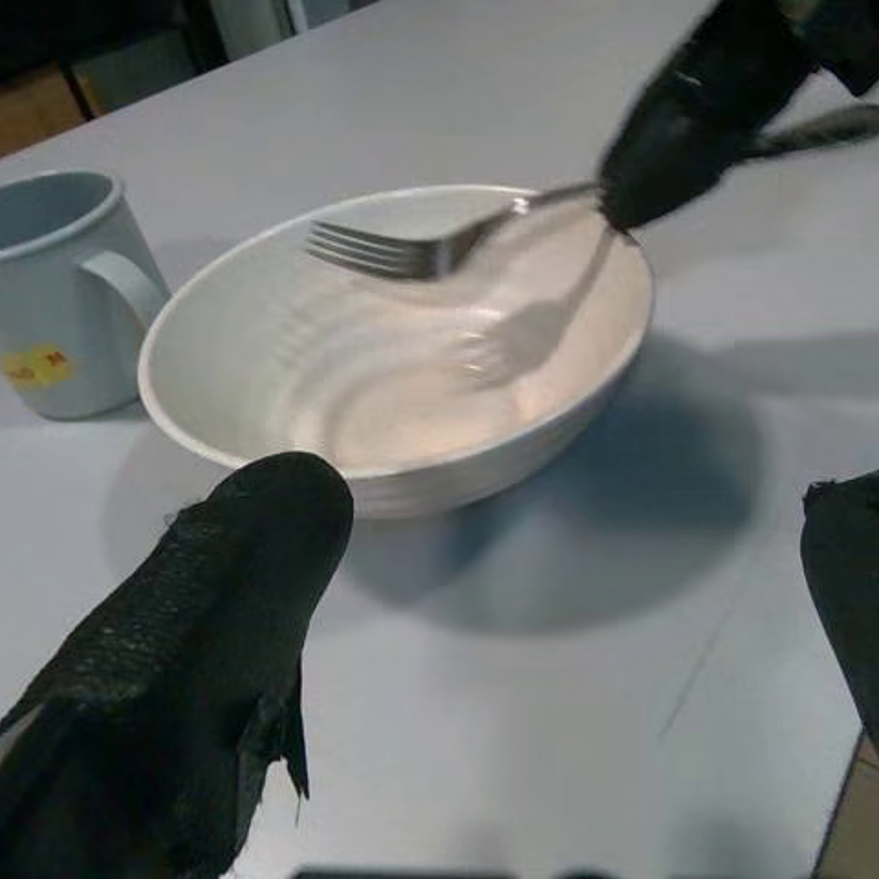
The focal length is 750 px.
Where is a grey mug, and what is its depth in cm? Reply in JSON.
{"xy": [43, 260], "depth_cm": 25.2}
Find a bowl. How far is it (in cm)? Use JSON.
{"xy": [440, 389], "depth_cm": 27.6}
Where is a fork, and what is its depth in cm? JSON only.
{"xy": [376, 255], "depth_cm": 27.0}
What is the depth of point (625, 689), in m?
0.192
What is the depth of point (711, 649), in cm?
19.6
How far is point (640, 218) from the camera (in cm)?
22.6
